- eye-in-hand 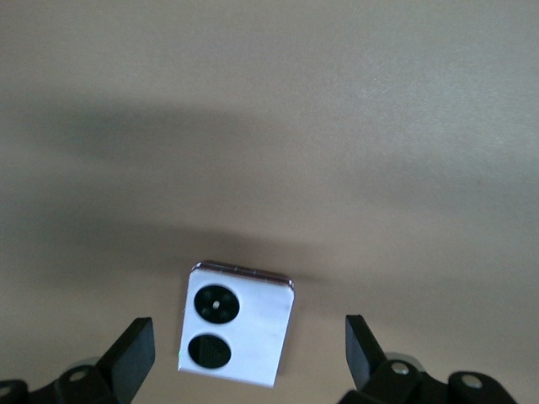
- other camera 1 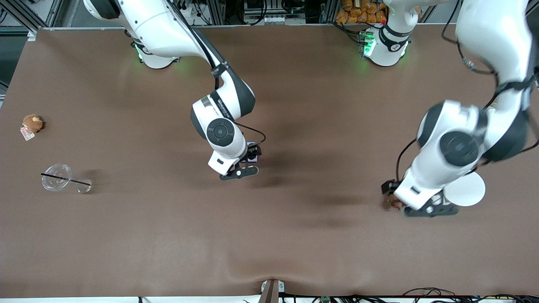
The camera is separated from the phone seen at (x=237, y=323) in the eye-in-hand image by 21.9 cm.
